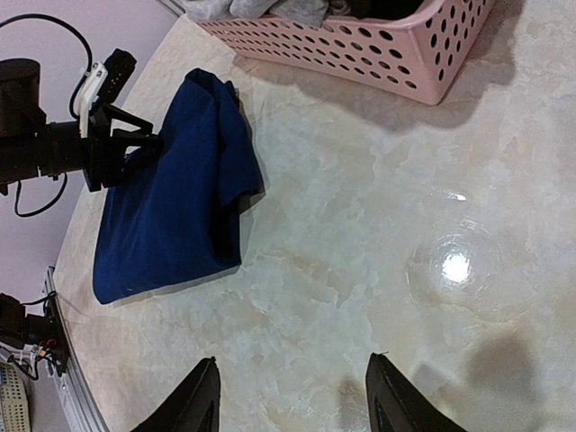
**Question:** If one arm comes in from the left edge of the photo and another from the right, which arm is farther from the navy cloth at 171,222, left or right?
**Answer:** Right.

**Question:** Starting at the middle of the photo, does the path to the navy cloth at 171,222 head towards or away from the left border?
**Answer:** Towards.

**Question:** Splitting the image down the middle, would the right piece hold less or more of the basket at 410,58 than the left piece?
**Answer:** More.

